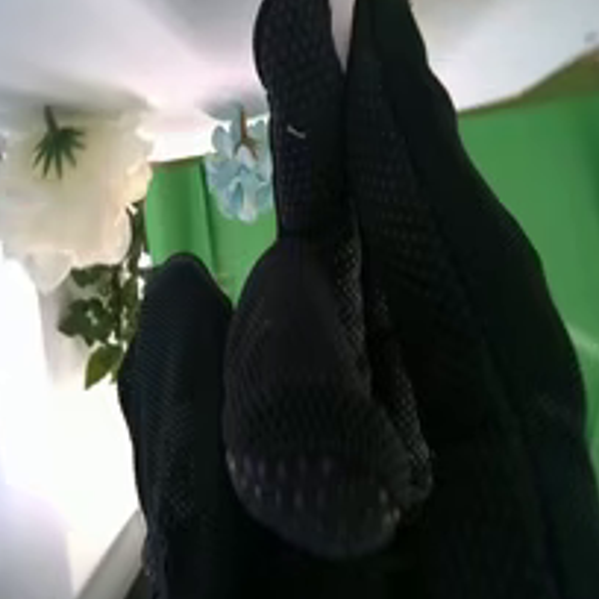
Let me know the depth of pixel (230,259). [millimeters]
roughly 1252 mm
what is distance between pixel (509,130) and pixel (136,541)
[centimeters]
roughly 334.1 cm
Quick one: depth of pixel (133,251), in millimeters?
roughly 2612 mm
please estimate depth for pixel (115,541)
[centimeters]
roughly 283.6 cm
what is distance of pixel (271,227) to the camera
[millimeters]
roughly 1237 mm
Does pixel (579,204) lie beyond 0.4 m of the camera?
yes
